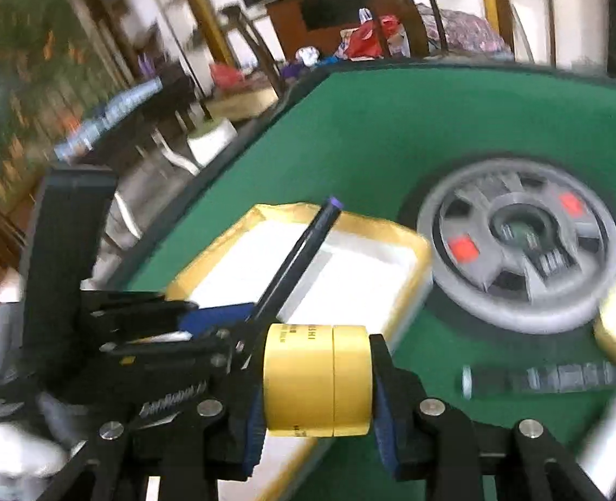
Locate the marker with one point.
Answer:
(300, 248)

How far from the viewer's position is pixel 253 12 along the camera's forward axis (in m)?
2.13

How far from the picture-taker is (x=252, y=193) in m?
0.41

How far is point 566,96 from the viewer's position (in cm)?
35.0

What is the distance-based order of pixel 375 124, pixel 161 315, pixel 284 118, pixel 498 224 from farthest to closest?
pixel 284 118, pixel 375 124, pixel 498 224, pixel 161 315

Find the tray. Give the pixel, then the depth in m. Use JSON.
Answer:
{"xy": [409, 258], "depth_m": 0.209}

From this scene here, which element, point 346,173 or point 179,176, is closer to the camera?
point 346,173

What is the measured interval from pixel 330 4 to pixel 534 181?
2285 mm

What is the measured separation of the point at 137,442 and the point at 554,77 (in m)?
0.67

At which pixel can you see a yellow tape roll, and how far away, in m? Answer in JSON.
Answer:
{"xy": [316, 378], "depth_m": 0.098}

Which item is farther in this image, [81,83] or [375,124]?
[81,83]

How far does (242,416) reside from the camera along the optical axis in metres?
0.08

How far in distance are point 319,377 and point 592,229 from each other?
0.892ft

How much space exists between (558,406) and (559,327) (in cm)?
5.6

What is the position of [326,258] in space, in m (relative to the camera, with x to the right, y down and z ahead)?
(0.013, 0.006, 0.244)

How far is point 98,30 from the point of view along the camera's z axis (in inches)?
86.81

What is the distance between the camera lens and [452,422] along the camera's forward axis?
6.7cm

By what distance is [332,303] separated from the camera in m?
0.21

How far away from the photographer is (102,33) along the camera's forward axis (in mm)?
2251

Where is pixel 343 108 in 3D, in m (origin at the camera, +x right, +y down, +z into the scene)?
(0.055, -0.224, 0.492)
